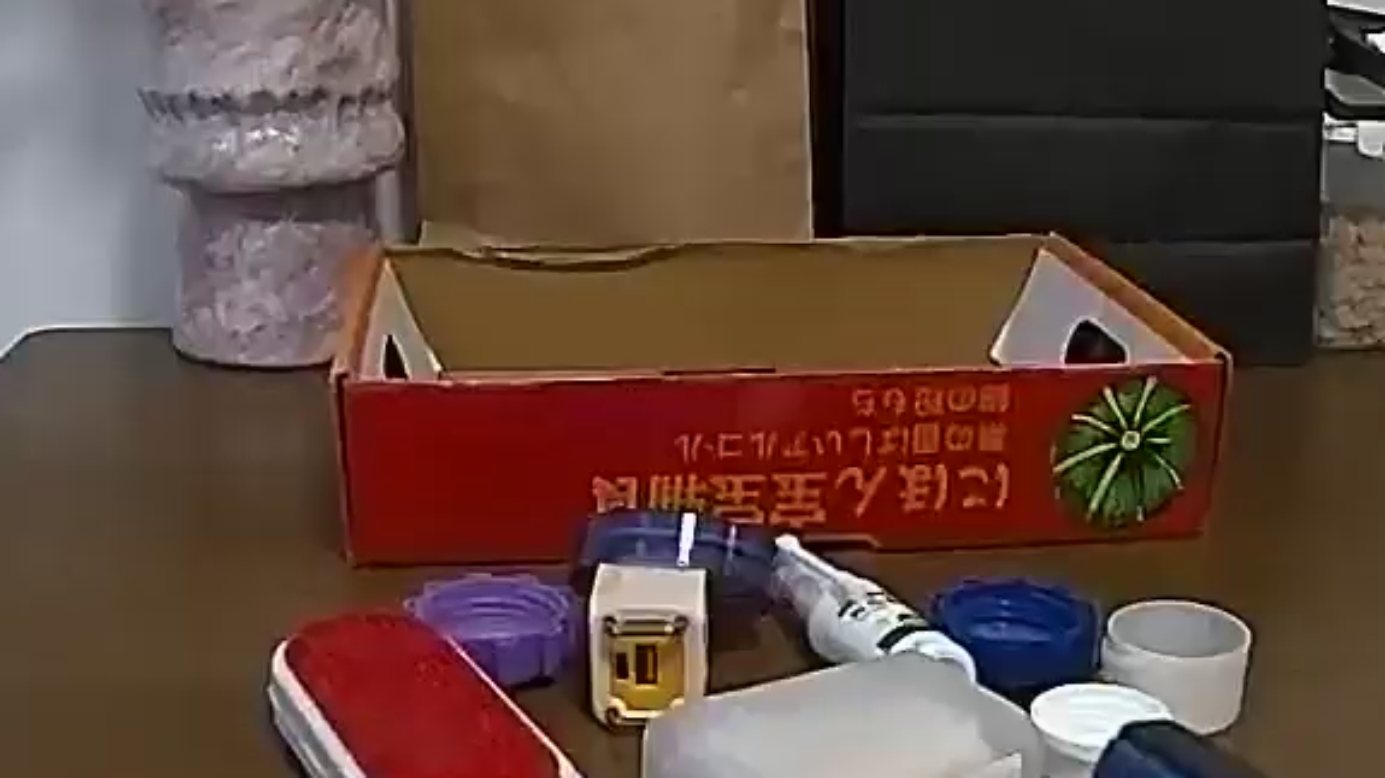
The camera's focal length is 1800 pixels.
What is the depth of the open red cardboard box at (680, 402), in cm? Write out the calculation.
True size ≈ 32.4 cm
Edge pixels: (333, 408), (1229, 393)
Size in pixels = √((1229 - 333)² + (408 - 393)²) = 896 px
Distance from the camera = focal length · true size / size in pixels = 1800 · 32.4 / 896 = 65.1 cm
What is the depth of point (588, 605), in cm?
56.0
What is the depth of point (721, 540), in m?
0.54
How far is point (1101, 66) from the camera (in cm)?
84.2
